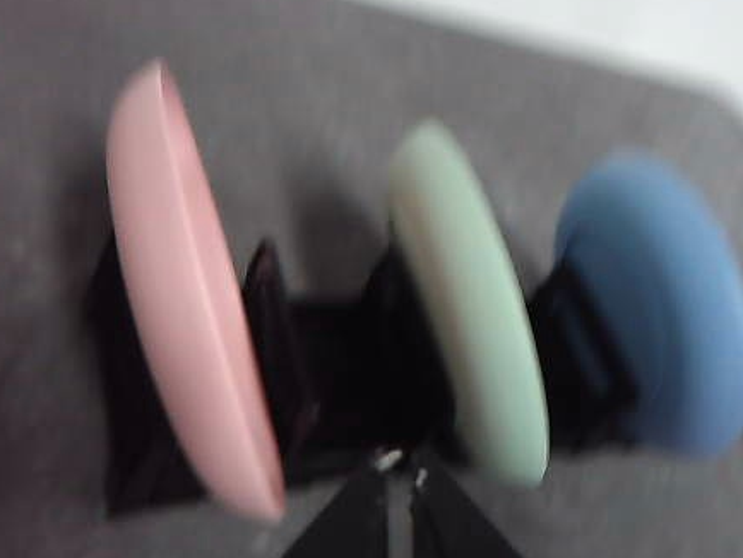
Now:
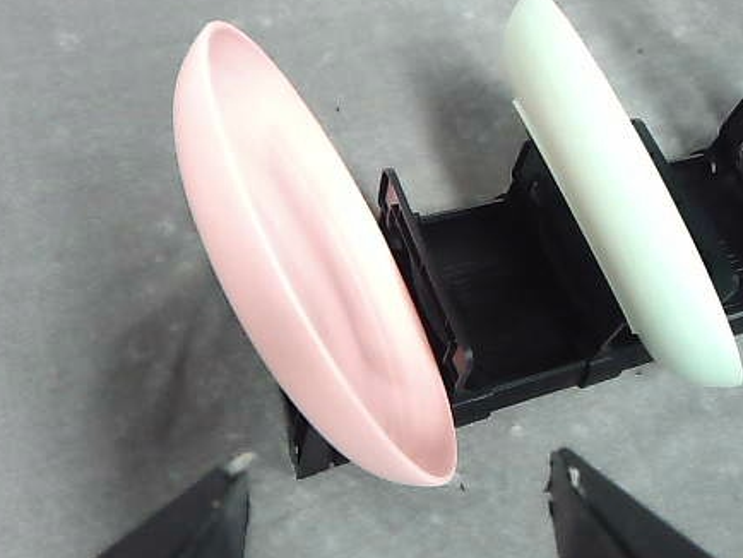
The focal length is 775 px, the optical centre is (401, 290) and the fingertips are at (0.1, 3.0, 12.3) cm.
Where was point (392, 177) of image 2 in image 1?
[270, 248]
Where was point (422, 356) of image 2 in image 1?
[261, 414]
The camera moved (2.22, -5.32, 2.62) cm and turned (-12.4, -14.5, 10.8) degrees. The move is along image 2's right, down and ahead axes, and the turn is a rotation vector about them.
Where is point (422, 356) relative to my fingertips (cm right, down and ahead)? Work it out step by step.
Same point in image 1: (261, 414)
Lens distortion: small
Corrected for the turn = (261, 414) rotated by (12.4, 14.5, -10.8) degrees = (468, 250)
Parallax in y = 250 - 356 = -106 px
Pixels from centre = 250 - 290 = -40 px
Depth = (focal length * move down - pixels from centre * move ahead) / parallax = (775 * (-5.32) - (-40) * 2.62) / (-106) = (-4123 - (-104.8)) / (-106) = -4018.2 / (-106) = 37.9 cm
Right of the camera = (x - centre x) * depth / focal length = (422 - 401) * 37.9 / 775 = 1.0 cm
Down from the camera = (y - centre y) * depth / focal length = (356 - 290) * 37.9 / 775 = 3.2 cm
Offset = (right, down, depth) - fingertips = (1.0, 3.2, 37.9) - (0.1, 3.0, 12.3) = (0.9, 0.2, 25.6) cm
Between the fingers? no
